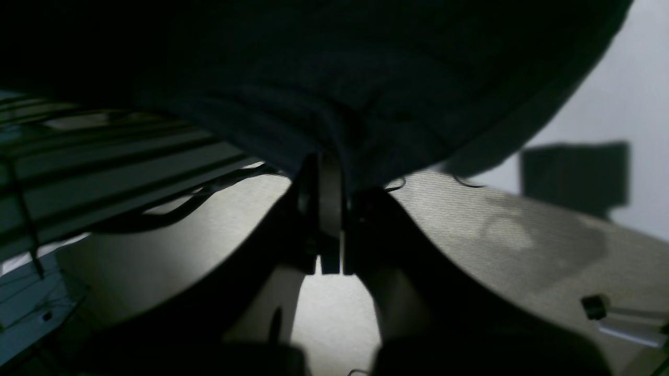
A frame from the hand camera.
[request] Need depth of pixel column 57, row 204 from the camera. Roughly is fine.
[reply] Approximately 20 centimeters.
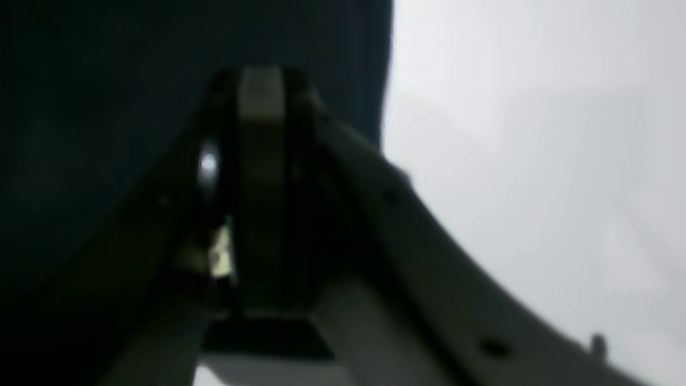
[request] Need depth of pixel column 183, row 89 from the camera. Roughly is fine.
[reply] Approximately 20 centimeters.
